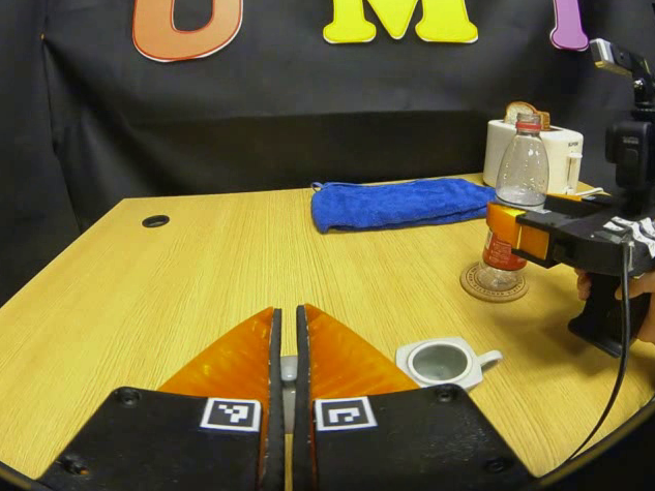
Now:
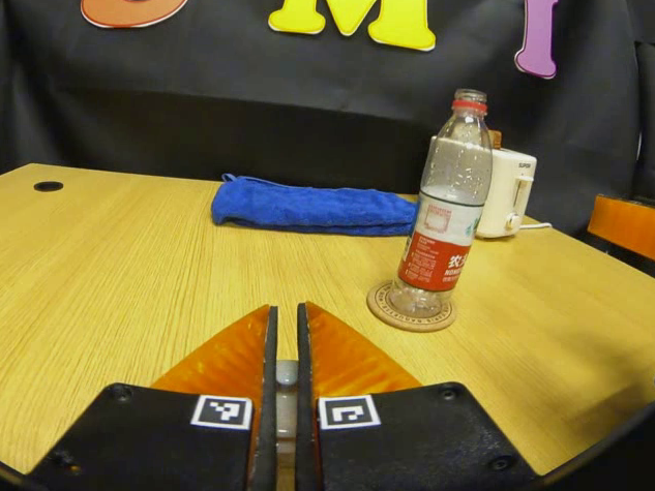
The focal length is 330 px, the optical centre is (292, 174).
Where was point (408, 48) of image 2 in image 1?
[454, 42]
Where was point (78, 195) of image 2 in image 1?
[188, 225]
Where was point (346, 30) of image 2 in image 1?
[396, 34]
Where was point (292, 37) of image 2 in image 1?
[348, 48]
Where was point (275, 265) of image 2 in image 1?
[382, 262]
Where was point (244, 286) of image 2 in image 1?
[365, 286]
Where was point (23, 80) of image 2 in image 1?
[92, 120]
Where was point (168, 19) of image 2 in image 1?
[227, 45]
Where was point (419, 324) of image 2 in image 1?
[502, 296]
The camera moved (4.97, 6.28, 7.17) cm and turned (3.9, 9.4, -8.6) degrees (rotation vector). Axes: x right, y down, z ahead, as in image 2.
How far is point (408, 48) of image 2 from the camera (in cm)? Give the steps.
Match in image 1: (454, 42)
Lens distortion: too large to triangulate
Depth by eye ≈ 59.8 cm
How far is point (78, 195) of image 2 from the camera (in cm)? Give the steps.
Match in image 1: (188, 225)
Lens distortion: too large to triangulate
Depth by eye ≈ 44.2 cm
